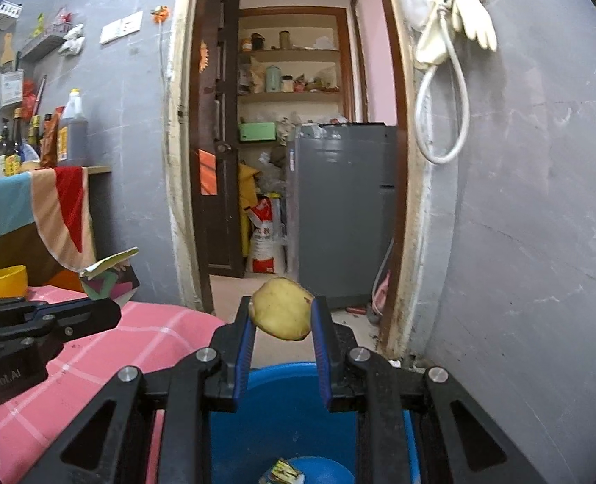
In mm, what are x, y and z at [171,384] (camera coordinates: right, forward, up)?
(-36, 60, -41)

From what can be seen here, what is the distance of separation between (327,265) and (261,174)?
2.658 ft

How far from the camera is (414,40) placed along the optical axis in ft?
1.795

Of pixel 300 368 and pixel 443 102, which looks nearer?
pixel 300 368

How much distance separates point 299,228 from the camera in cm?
106.8

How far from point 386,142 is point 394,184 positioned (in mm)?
183

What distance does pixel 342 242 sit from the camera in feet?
3.615

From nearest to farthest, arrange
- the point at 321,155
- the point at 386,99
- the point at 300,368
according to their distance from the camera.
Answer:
the point at 300,368 → the point at 321,155 → the point at 386,99

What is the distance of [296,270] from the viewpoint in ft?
3.887

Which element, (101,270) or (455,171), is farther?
(455,171)

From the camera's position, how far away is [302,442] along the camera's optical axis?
0.375 m

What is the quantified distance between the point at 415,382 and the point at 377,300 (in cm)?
111.5

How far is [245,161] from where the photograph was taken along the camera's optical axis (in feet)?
5.390

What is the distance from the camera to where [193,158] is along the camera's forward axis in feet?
2.358

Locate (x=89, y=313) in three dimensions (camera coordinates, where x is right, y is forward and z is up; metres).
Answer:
(-0.109, 0.100, -0.038)

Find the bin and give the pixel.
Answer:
(286, 416)

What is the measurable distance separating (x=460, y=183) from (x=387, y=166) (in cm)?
42.9

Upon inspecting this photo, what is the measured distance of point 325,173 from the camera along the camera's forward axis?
1.015 meters
